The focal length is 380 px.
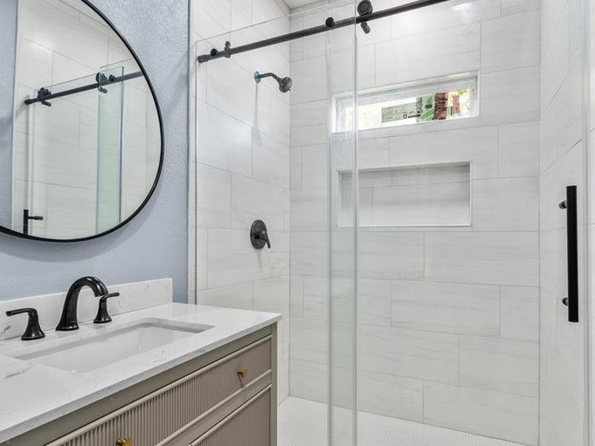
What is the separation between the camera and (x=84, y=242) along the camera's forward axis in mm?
1284

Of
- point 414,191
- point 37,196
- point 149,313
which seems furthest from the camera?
point 414,191

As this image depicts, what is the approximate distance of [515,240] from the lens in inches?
74.8

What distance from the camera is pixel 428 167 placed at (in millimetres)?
2079

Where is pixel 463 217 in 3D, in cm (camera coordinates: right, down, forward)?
(89, -3, 201)

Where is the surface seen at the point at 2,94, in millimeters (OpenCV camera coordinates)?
(-819, -355, 1074)

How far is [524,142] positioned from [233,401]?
1803 millimetres

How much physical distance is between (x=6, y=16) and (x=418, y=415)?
2.44m

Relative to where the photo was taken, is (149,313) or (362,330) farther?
(362,330)

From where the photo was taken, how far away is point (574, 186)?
1.16m

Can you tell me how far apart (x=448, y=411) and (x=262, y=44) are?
2.12 m

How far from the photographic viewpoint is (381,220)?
2.14 m

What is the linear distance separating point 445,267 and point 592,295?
893mm

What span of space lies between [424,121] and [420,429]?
170 centimetres

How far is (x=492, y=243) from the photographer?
76.7 inches

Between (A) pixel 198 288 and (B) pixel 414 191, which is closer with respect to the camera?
(A) pixel 198 288

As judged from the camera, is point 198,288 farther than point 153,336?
Yes

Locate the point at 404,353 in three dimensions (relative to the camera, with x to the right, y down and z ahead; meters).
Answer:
(0.61, 0.74, 2.11)

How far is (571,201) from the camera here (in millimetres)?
1162

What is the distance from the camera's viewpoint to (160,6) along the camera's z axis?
1.64 m

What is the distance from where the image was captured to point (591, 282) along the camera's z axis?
118 centimetres

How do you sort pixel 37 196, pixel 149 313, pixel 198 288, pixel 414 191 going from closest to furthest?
pixel 37 196
pixel 149 313
pixel 198 288
pixel 414 191

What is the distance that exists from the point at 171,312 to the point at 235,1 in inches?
67.4
